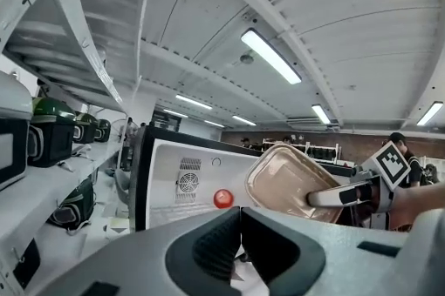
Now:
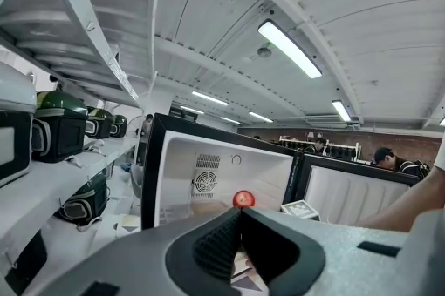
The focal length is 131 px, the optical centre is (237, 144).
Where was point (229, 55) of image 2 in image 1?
[212, 60]
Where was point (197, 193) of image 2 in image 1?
[181, 193]
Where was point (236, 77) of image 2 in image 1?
[220, 81]
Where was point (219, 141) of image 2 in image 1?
[197, 146]
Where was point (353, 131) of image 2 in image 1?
[333, 133]
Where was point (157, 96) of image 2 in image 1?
[140, 99]
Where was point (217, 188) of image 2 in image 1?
[199, 188]
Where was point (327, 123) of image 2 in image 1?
[308, 125]
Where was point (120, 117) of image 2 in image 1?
[104, 121]
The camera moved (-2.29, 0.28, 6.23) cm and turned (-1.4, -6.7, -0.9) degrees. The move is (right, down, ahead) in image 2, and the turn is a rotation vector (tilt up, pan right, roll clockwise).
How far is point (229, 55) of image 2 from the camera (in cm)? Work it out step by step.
Match in image 1: (212, 60)
Lens distortion: too large to triangulate
Depth by eye ≈ 228.5 cm
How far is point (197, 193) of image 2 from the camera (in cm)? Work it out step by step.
Match in image 1: (181, 193)
Lens distortion: too large to triangulate
Depth by eye ≈ 44.6 cm
